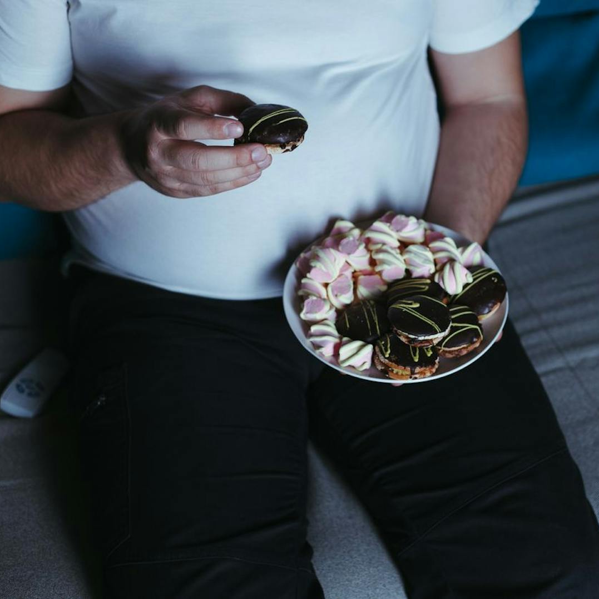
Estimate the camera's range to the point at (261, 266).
115.9 cm.
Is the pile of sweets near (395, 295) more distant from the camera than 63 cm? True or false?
True.
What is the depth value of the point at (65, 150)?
107.9 cm.
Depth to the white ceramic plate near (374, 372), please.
108.5 cm.
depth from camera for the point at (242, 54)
109.7 cm.
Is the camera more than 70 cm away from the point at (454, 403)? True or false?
True.
